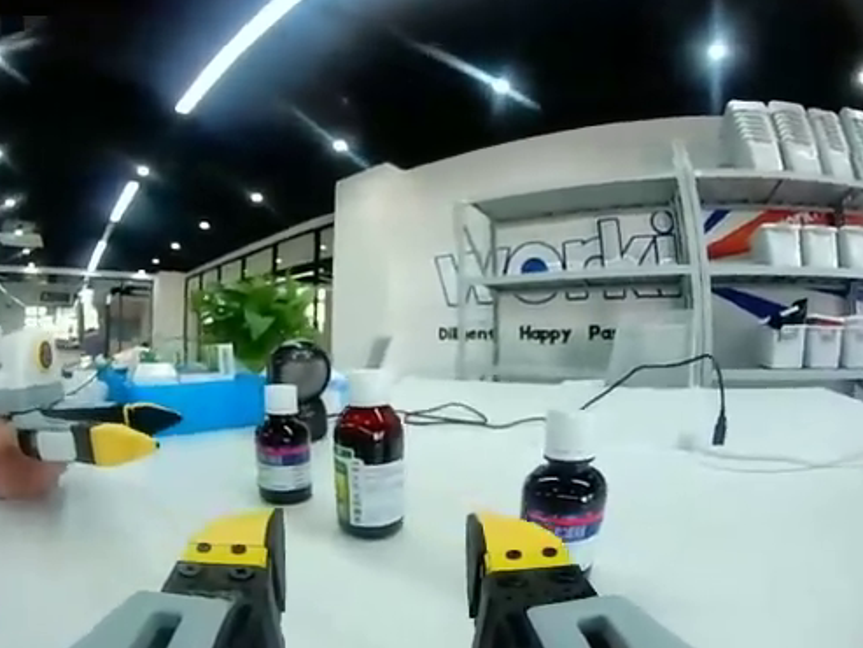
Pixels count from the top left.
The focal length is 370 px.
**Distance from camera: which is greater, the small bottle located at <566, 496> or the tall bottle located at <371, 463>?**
tall bottle

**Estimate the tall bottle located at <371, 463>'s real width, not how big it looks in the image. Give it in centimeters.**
4.6

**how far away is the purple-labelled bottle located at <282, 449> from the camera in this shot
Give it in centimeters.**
28.1

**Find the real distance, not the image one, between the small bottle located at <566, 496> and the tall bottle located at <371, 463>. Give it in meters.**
0.121

